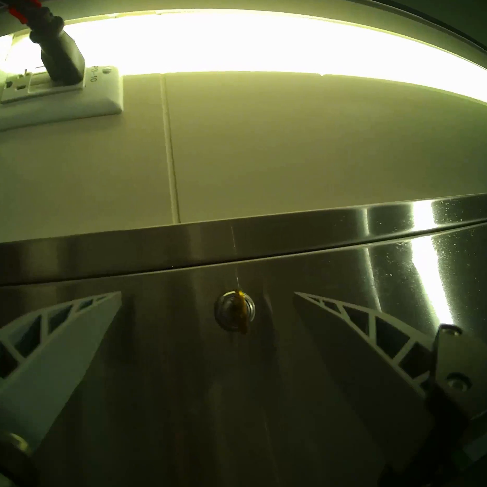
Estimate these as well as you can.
Input: What would you say the width of the round silver lock near (228, 311) is, in metres?
Output: Around 0.023 m across.
Input: what depth is the round silver lock near (228, 311) at
(in metres)
Output: It's about 0.139 m away.
